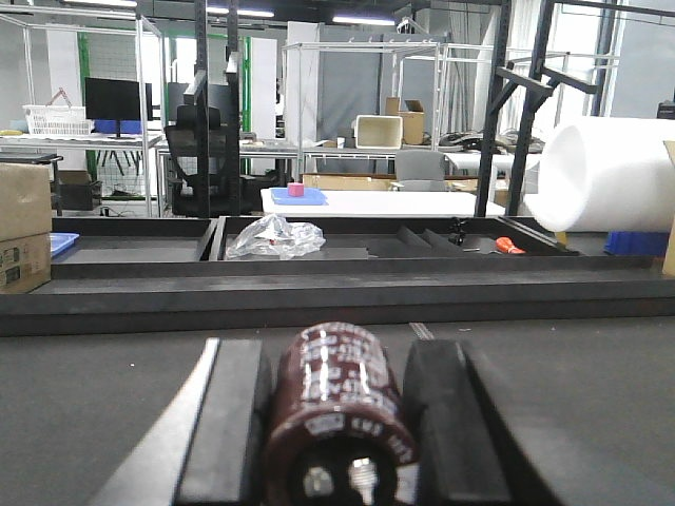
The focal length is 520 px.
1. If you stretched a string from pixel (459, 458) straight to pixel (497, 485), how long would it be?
7 mm
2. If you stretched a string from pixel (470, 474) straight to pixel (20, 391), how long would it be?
799 mm
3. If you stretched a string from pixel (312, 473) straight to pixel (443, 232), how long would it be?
1716 mm
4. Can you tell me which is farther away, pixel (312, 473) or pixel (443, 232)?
pixel (443, 232)
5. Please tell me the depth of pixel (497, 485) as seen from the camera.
77 mm
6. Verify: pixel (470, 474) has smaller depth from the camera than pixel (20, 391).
yes
